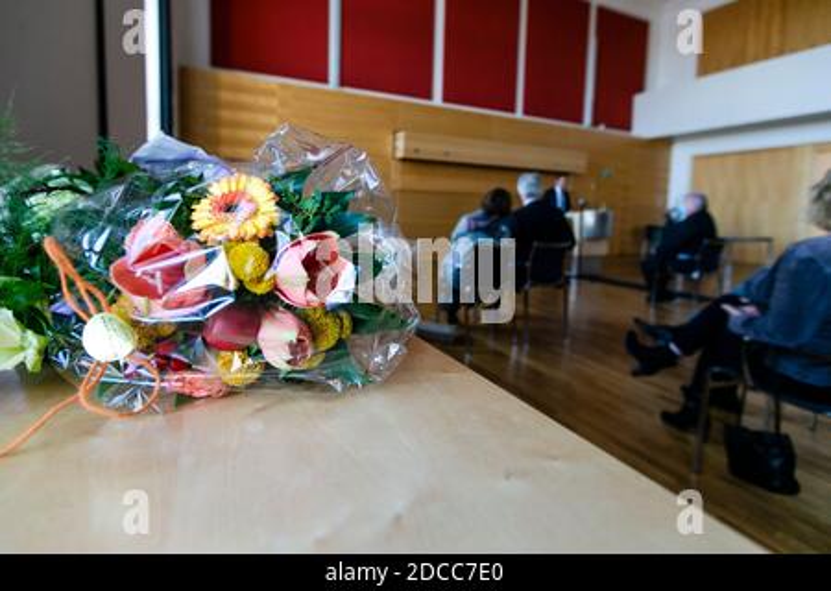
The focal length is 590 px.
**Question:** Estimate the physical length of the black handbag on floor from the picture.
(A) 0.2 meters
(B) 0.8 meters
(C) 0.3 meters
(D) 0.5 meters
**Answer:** C

